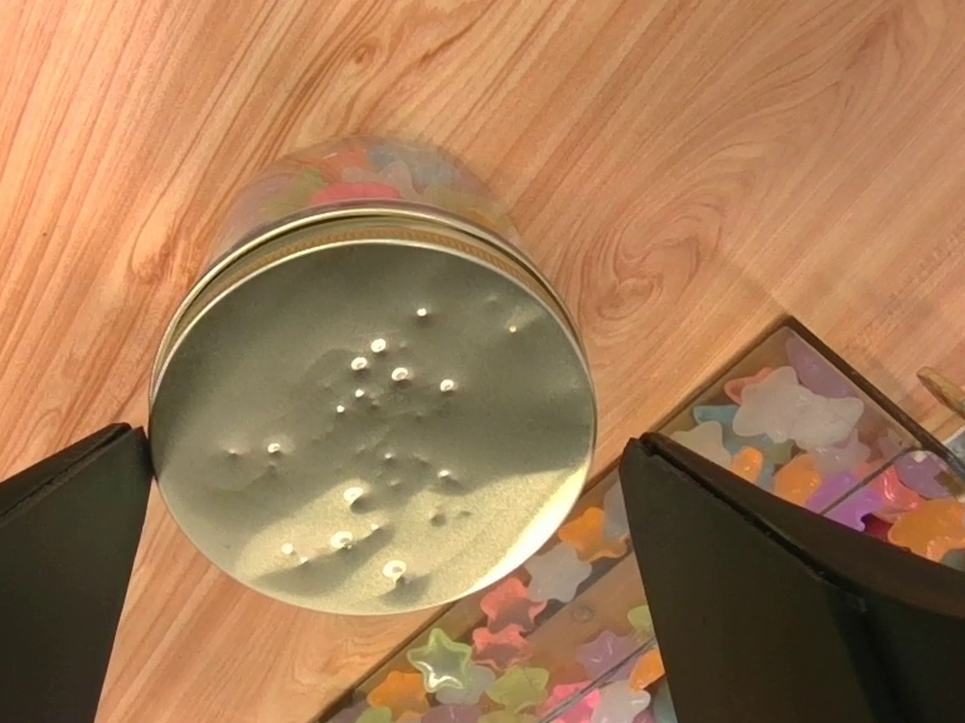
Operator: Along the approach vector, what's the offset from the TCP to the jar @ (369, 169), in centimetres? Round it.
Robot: 5
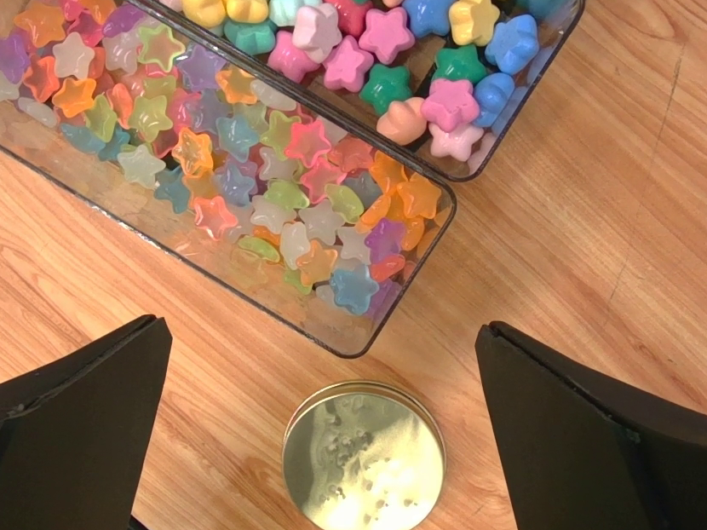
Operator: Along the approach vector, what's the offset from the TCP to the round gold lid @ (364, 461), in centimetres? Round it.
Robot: 2
